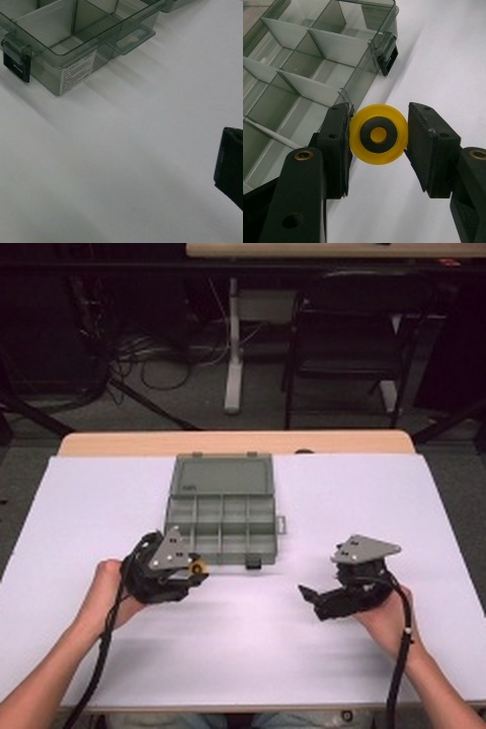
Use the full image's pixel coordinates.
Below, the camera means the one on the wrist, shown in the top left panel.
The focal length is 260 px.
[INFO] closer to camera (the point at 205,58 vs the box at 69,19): the box at 69,19
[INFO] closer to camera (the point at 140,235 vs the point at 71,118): the point at 140,235
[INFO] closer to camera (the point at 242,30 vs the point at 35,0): the point at 35,0
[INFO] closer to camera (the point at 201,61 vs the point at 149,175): the point at 149,175
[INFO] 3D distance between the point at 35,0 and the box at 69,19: 4.9 cm
